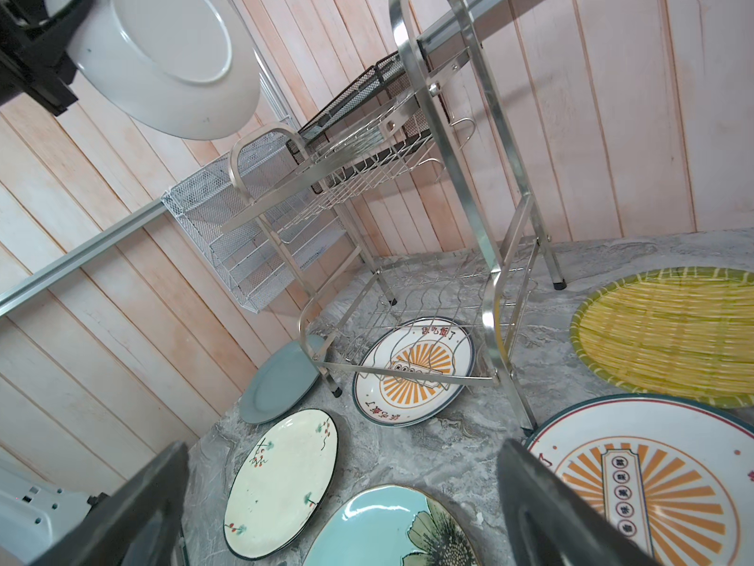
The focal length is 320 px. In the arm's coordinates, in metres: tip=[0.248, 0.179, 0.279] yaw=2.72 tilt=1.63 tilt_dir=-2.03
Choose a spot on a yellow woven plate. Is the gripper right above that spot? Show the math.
Yellow woven plate: pixel (708, 334)
Going straight down, the gripper lands: below the picture
Error right in the picture ≈ 0.263 m
Error up in the picture ≈ 0.205 m
Picture right, in the arm's axes = (cos(yaw), sin(yaw)) = (cos(2.72), sin(2.72)) = (-0.912, 0.409)
Picture up, in the arm's axes = (-sin(yaw), cos(yaw)) = (-0.409, -0.912)
Move = error right * picture right + error up * picture up = 0.263 * (-0.912, 0.409) + 0.205 * (-0.409, -0.912) = (-0.324, -0.079) m
Target = tip + move = (0.248, 0.179) + (-0.324, -0.079) = (-0.076, 0.100) m
Distance to move = sqrt((-0.324)^2 + (-0.079)^2) = 0.333 m
Lined up (within 0.02 m)? 0.333 >= 0.02, so no
